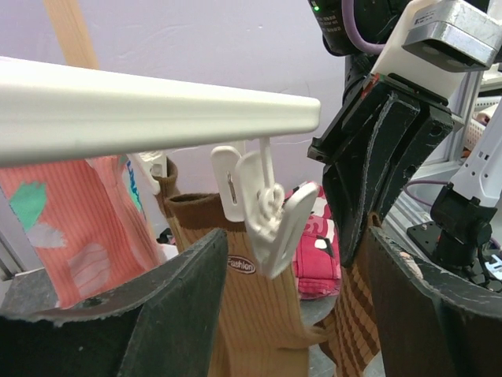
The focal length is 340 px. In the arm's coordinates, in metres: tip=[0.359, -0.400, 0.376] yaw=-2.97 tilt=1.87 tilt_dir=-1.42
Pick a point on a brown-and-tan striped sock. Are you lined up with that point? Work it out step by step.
Brown-and-tan striped sock: pixel (351, 347)
Going straight down, the gripper lands: below the picture
Error right in the picture ≈ 0.030 m
Error up in the picture ≈ 0.033 m
Picture right, in the arm's axes = (cos(yaw), sin(yaw)) = (cos(-2.97), sin(-2.97)) = (-0.985, -0.171)
Picture up, in the arm's axes = (-sin(yaw), cos(yaw)) = (0.171, -0.985)
Move = error right × picture right + error up × picture up = 0.030 × (-0.985, -0.171) + 0.033 × (0.171, -0.985) = (-0.024, -0.038) m
New position = tip + move = (0.359, -0.400) + (-0.024, -0.038) = (0.335, -0.438) m
Length of the move = √((-0.024)² + (-0.038)²) = 0.045 m
Lined up (within 0.02 m)? 0.045 ≥ 0.02, so no
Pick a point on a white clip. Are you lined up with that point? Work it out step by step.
White clip: pixel (274, 220)
Going straight down, the gripper lands: below the picture
Error right in the picture ≈ -0.013 m
Error up in the picture ≈ 0.026 m
Picture right, in the arm's axes = (cos(yaw), sin(yaw)) = (cos(-2.97), sin(-2.97)) = (-0.985, -0.171)
Picture up, in the arm's axes = (-sin(yaw), cos(yaw)) = (0.171, -0.985)
Move = error right × picture right + error up × picture up = -0.013 × (-0.985, -0.171) + 0.026 × (0.171, -0.985) = (0.017, -0.023) m
New position = tip + move = (0.359, -0.400) + (0.017, -0.023) = (0.376, -0.423) m
Length of the move = √(0.017² + (-0.023)²) = 0.029 m
Lined up (within 0.02 m)? 0.029 ≥ 0.02, so no
